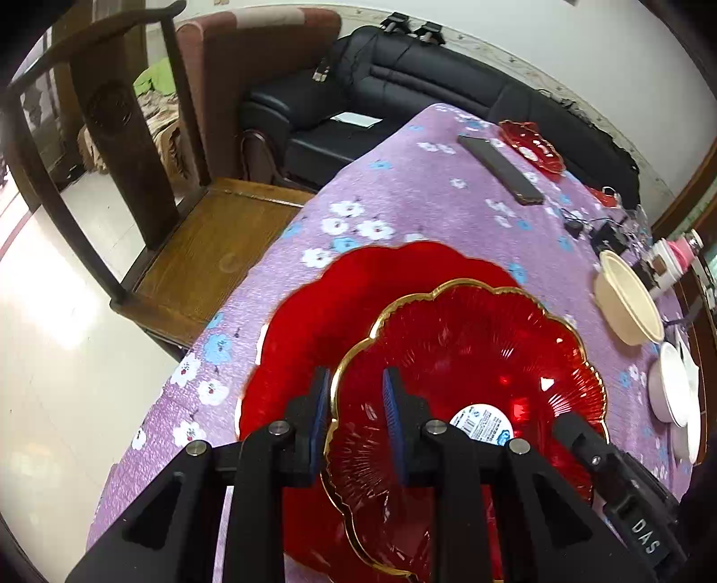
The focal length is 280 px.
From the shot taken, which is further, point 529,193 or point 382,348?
point 529,193

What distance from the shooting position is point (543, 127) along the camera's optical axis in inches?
35.66

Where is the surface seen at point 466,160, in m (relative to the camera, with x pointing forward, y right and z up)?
(0.330, 0.153, 0.200)

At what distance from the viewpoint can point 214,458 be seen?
66 mm

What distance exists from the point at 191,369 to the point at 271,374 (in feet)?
0.224

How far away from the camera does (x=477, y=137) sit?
0.389m

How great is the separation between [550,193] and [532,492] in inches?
19.08

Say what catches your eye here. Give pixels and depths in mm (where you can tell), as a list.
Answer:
- wooden chair [215,251]: 509 mm
- red glass plate [470,359]
- larger red plate [340,305]: 140 mm

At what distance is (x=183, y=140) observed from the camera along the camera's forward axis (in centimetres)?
88.4

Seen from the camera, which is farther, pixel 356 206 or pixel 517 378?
pixel 356 206

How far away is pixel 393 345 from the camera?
0.136 meters

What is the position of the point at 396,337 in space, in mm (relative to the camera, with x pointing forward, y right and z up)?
(136, 19, -18)

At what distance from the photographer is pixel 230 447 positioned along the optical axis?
7.2 centimetres

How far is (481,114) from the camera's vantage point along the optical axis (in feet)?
3.248

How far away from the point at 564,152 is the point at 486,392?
4.824 feet

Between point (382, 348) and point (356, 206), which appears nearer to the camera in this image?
point (382, 348)

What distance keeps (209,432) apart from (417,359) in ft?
0.401

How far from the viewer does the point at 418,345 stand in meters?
0.145
